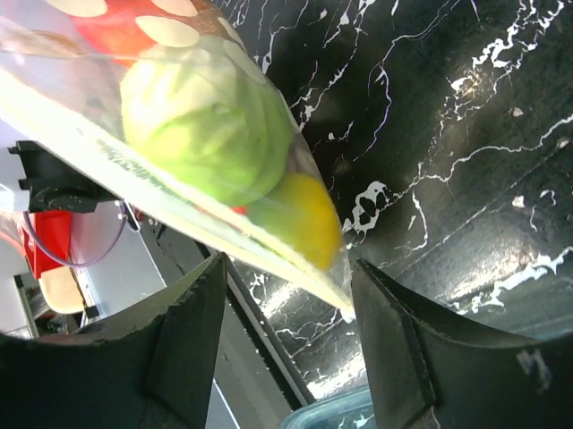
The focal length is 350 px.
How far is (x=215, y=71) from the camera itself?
163 millimetres

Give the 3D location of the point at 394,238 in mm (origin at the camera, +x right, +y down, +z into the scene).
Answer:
(75, 14, 252)

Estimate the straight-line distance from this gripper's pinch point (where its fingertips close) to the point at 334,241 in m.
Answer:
0.069

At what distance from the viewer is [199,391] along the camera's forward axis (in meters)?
0.106

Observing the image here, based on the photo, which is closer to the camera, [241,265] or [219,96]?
[219,96]

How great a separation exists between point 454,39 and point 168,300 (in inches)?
8.28

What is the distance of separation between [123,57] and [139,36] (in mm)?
15

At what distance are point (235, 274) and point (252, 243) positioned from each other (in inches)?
9.64

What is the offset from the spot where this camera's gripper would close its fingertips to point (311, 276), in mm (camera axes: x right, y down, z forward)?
(13, 12, 42)

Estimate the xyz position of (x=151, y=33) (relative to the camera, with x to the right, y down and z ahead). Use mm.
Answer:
(-62, -84, 157)

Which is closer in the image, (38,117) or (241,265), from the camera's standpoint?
(38,117)

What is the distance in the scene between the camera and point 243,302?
402mm

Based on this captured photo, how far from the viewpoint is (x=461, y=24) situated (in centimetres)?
19.9

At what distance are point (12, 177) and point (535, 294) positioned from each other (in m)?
0.492

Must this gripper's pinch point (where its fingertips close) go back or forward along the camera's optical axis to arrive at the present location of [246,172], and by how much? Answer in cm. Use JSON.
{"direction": "forward", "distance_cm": 2.0}

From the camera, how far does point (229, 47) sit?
0.175m

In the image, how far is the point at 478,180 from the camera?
0.676ft

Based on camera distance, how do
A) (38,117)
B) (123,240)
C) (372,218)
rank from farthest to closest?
1. (123,240)
2. (372,218)
3. (38,117)

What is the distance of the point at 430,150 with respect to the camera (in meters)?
0.223

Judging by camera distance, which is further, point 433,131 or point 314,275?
point 433,131

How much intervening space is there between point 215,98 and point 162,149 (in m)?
0.036

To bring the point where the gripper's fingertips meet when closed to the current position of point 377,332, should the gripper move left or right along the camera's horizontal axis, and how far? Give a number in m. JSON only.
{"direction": "right", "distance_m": 0.028}

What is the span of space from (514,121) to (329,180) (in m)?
0.132

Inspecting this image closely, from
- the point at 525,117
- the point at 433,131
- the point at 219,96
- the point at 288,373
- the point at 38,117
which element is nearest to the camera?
the point at 38,117

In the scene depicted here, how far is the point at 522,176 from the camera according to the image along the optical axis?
7.50 inches

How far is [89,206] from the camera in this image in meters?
0.455

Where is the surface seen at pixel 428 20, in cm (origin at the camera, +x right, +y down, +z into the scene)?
(8.4, -12.0, 21.0)
